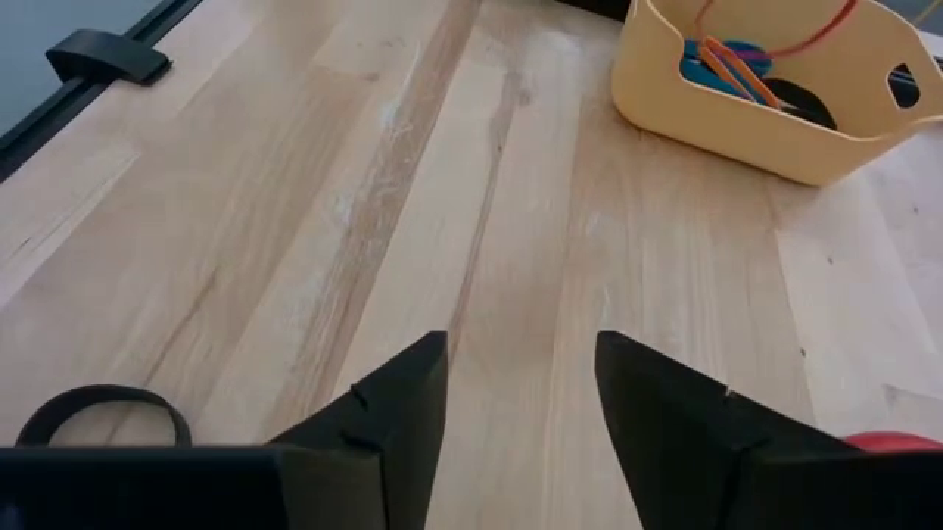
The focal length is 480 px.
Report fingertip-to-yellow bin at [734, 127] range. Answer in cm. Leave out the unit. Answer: 28.6
